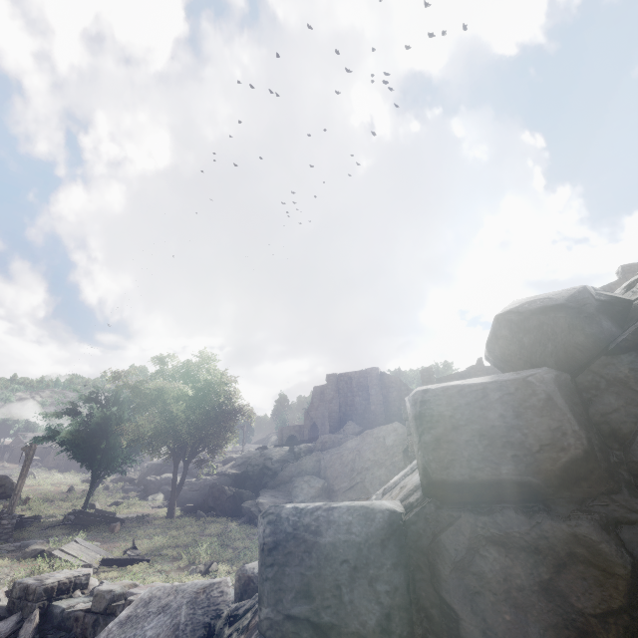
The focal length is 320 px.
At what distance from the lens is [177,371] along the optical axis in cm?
2716

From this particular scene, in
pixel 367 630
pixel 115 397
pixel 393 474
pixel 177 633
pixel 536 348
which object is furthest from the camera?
pixel 115 397

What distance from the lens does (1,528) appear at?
54.2 feet

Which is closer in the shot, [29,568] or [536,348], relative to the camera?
[536,348]

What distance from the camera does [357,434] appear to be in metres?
29.7

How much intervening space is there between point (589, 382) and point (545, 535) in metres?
0.57

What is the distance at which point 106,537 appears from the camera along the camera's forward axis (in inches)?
709

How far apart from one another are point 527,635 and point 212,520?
2869cm

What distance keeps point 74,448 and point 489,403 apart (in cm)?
3447

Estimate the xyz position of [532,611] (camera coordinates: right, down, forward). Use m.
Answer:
(0.70, 0.95, 1.04)

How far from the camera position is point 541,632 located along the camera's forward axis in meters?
1.01

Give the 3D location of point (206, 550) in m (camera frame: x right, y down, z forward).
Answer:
(-5.20, 10.74, 14.78)

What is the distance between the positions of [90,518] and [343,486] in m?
17.3

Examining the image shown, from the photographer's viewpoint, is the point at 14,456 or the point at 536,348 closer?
the point at 536,348

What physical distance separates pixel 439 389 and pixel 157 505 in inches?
1524

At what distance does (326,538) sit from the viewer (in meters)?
1.34

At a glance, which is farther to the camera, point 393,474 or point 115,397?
point 115,397

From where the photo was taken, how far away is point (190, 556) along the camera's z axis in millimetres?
14539

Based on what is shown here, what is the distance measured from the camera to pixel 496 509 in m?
1.18

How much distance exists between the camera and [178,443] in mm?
26844

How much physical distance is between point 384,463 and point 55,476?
6105 centimetres

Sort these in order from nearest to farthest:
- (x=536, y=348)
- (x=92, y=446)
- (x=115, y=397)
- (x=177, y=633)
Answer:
1. (x=536, y=348)
2. (x=177, y=633)
3. (x=92, y=446)
4. (x=115, y=397)

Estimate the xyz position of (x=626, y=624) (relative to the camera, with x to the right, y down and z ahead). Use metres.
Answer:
(0.91, 0.91, 0.95)
